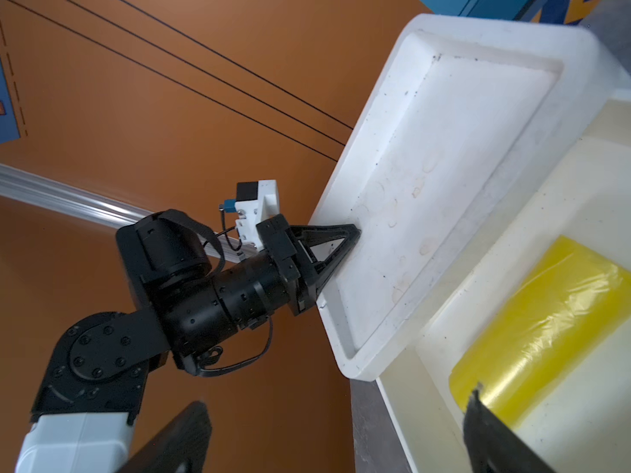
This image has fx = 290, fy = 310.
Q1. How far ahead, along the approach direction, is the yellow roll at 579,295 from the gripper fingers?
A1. 8 cm.

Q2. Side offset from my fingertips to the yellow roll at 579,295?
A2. Right 14 cm.

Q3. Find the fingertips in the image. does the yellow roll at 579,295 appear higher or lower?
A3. Higher.

